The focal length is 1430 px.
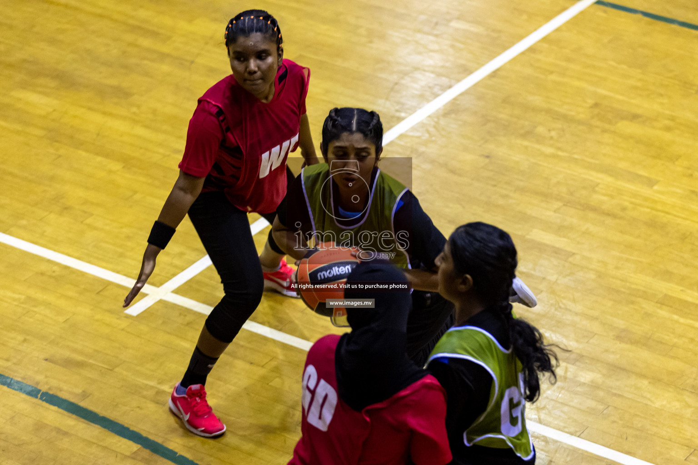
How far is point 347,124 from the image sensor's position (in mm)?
5441

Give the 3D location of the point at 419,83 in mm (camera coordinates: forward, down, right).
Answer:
(11875, -1239, 587)

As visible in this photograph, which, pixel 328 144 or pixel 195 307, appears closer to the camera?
pixel 328 144

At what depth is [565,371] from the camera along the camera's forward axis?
729 cm

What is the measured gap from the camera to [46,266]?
834 cm

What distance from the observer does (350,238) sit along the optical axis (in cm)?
595

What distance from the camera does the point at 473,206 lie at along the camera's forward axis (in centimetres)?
943

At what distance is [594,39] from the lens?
43.1 ft

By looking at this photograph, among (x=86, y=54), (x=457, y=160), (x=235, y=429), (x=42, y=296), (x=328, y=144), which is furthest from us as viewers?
(x=86, y=54)

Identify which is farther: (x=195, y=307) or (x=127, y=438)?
(x=195, y=307)

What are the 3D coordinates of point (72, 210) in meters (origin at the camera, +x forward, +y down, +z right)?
(9.20, -0.14, -1.78)

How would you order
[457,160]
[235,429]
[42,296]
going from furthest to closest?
[457,160]
[42,296]
[235,429]

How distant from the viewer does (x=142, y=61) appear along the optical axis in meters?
12.2

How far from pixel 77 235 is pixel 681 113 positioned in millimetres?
5069

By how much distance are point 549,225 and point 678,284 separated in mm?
1081

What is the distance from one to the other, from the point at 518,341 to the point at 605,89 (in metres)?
7.79

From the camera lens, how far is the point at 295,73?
21.4 feet

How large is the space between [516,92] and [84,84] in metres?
3.50

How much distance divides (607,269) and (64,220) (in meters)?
3.39

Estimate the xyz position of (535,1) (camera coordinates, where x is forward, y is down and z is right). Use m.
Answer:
(14.27, -2.31, 1.86)

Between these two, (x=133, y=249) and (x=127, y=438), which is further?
(x=133, y=249)

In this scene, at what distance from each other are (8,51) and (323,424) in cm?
899

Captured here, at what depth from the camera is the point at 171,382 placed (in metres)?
7.08
